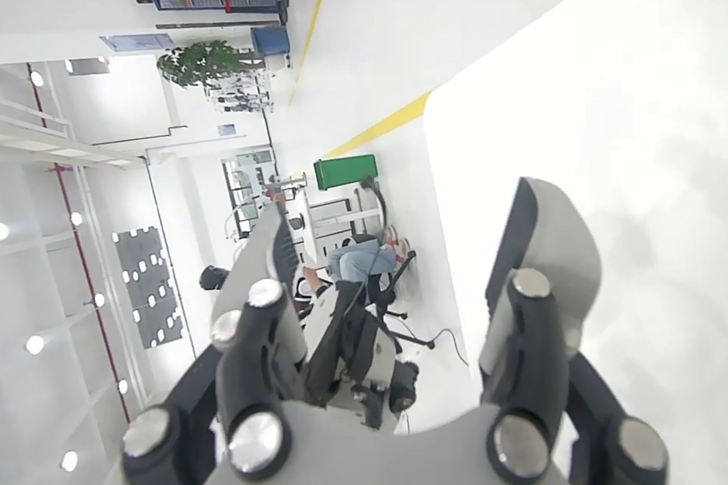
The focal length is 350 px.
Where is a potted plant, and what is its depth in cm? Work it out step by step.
Pixel: (201, 64)
Opposite edges: (210, 41), (210, 84)
Apparent span = 84 − 41 = 43 px
True span ≈ 58.6 cm
Depth = focal length × true span / apparent span = 350 × 58.6 / 43 = 477.0 cm
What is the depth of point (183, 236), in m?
6.112
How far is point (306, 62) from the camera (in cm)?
424.9
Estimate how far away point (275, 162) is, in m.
6.441
